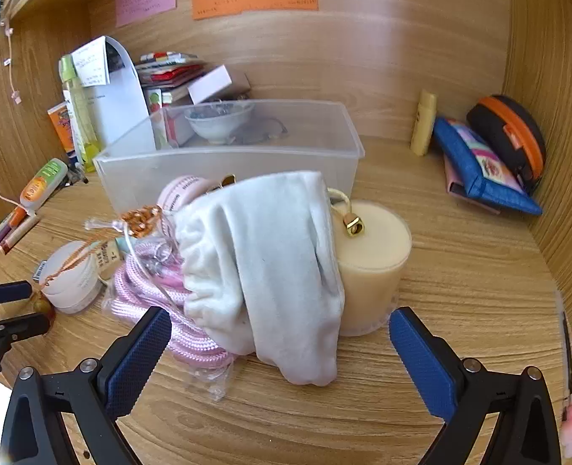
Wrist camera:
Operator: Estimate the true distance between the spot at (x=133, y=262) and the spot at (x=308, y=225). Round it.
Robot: Straight line: 14 centimeters.
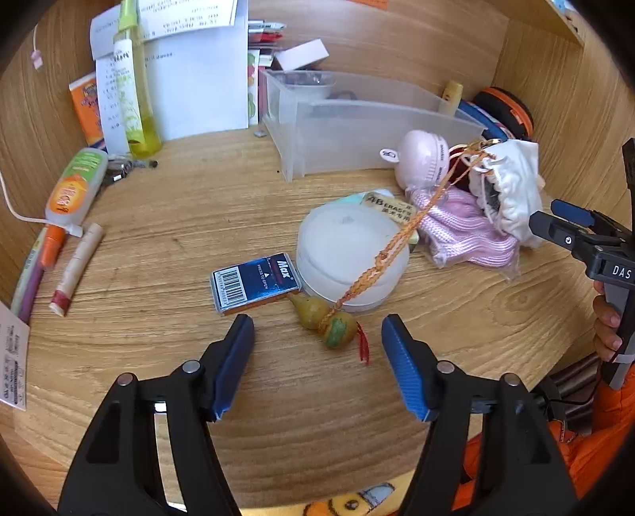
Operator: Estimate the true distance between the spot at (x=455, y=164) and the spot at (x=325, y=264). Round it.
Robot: Straight line: 15 centimeters.
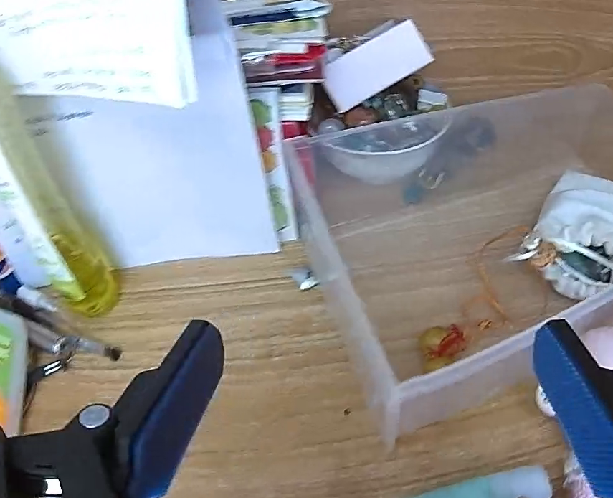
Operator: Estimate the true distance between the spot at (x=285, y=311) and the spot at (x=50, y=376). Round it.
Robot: Straight line: 17 centimeters.
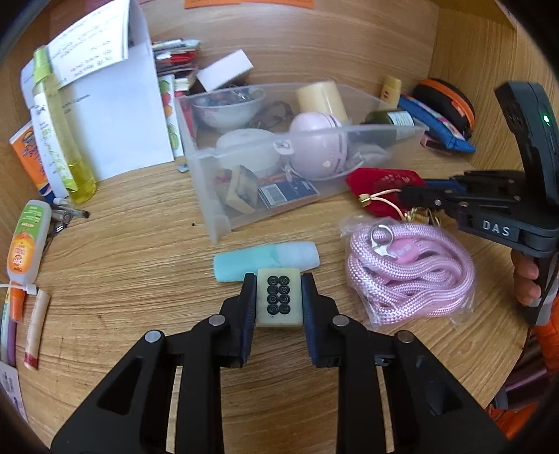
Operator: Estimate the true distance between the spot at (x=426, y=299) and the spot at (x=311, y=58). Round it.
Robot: Straight line: 39 centimeters.
